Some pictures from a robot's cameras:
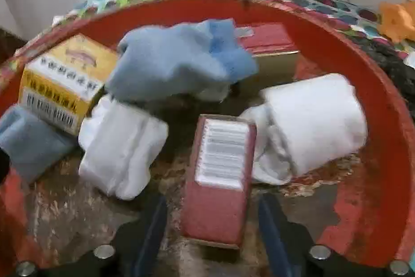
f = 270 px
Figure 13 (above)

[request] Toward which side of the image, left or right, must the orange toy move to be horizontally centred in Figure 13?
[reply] left
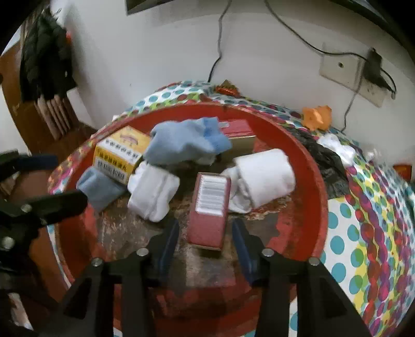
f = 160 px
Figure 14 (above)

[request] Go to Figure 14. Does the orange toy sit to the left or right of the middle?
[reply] right
